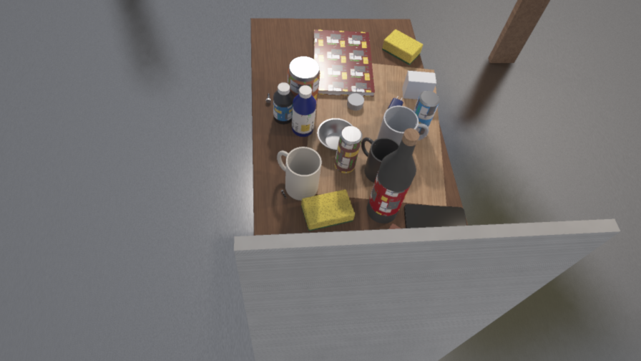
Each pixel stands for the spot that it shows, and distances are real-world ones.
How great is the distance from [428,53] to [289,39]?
1207mm

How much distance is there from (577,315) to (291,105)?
1.351 m

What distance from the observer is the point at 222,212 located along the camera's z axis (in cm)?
185.5

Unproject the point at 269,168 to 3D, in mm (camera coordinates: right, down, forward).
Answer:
(-130, -30, 1189)

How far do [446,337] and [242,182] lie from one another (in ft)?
3.522

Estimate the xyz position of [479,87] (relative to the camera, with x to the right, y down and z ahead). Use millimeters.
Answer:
(790, -460, 2331)

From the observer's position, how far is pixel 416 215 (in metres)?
1.140

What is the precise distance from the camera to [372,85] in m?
1.345

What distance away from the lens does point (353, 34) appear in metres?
1.454

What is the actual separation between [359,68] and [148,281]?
1054mm

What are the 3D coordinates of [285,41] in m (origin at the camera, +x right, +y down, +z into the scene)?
(-0.106, -0.424, 1.438)

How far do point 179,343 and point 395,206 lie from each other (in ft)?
3.155

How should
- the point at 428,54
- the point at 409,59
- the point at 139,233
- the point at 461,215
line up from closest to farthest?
the point at 461,215, the point at 409,59, the point at 139,233, the point at 428,54

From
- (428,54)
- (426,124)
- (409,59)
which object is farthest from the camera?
(428,54)

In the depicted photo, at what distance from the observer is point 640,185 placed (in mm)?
2088

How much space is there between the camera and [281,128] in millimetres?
1260

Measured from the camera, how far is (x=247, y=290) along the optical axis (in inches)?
29.02

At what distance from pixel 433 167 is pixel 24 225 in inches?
59.75

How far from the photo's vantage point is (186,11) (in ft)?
8.069

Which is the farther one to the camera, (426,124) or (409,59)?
(409,59)

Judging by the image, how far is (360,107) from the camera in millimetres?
1308

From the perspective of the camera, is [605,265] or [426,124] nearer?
[426,124]

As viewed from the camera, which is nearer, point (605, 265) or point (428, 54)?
point (605, 265)
